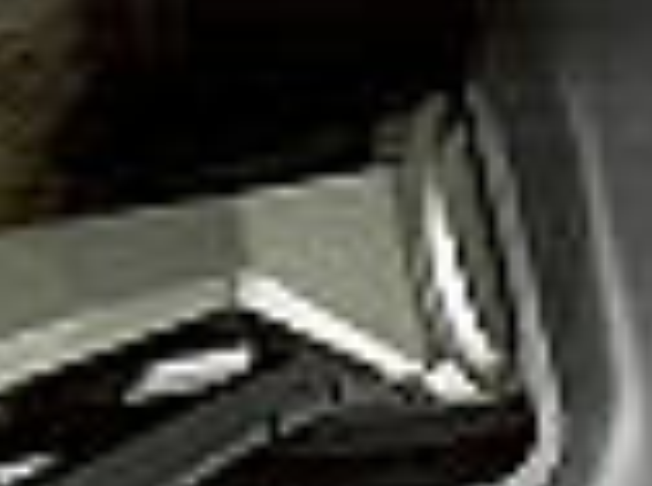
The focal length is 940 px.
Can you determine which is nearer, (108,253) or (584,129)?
(108,253)

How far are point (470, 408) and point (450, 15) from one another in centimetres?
17.7

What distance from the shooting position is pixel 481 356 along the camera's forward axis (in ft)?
1.159

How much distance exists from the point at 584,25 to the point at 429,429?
0.621 feet

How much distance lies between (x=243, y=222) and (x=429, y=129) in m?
0.107

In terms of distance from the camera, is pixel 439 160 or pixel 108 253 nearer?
pixel 108 253

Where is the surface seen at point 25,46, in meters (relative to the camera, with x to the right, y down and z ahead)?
(-0.111, -0.075, 0.370)

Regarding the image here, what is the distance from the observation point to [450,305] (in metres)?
0.345

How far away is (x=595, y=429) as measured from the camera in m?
0.390

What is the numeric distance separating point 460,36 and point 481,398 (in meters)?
0.160

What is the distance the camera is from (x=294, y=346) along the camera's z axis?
0.309 metres

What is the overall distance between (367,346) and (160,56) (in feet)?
0.833

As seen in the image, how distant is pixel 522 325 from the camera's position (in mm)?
371

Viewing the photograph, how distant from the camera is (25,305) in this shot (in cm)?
21.1

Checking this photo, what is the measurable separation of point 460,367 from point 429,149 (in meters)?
0.082

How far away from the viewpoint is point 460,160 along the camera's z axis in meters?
0.364

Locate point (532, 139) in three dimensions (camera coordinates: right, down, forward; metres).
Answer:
(0.090, -0.045, 0.396)

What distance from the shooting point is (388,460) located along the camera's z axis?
42.1cm

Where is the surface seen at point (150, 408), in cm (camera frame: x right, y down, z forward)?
(-4.4, 4.3, 26.3)

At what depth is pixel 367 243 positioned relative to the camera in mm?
323
